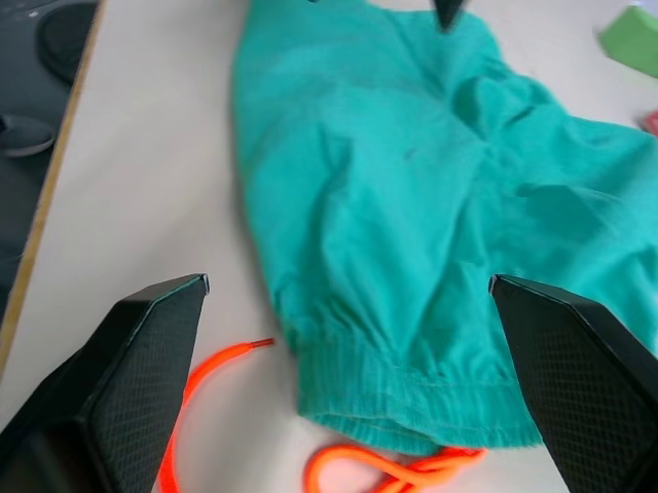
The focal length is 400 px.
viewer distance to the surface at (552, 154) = 24.3 cm
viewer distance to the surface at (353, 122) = 17.1 cm
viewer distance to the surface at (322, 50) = 21.0 cm
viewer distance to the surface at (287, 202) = 14.6 cm
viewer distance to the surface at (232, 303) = 13.6 cm
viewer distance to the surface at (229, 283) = 13.9 cm
